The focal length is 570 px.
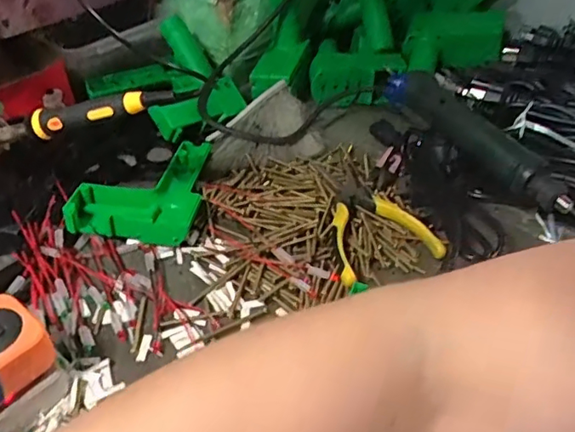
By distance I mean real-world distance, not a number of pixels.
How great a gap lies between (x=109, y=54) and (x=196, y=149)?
16.9cm

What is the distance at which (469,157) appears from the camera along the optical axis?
1.858 feet

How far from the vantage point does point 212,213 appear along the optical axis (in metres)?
0.55

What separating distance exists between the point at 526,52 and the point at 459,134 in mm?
184

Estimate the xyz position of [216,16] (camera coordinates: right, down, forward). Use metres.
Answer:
(-0.087, -0.244, 0.698)

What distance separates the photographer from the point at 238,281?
490 millimetres

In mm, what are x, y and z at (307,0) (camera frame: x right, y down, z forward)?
(27, -288, 760)

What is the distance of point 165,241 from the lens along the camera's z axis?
0.51m

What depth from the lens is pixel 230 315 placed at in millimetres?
458

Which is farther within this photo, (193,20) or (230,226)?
(193,20)

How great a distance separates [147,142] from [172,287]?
0.23 m

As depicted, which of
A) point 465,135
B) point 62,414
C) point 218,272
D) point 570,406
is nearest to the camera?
point 570,406

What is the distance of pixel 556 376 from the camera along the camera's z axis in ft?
0.61

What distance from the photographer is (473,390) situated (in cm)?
19.7

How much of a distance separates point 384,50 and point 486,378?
23.25 inches

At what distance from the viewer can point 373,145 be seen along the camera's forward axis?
2.122ft

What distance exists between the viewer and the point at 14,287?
481 mm

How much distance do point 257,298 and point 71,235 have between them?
182 millimetres

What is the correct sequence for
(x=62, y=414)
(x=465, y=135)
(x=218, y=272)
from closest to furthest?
(x=62, y=414), (x=218, y=272), (x=465, y=135)

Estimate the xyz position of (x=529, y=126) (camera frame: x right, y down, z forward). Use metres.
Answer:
(0.237, -0.088, 0.558)

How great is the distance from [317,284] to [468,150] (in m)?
0.22

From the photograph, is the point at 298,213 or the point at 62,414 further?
the point at 298,213
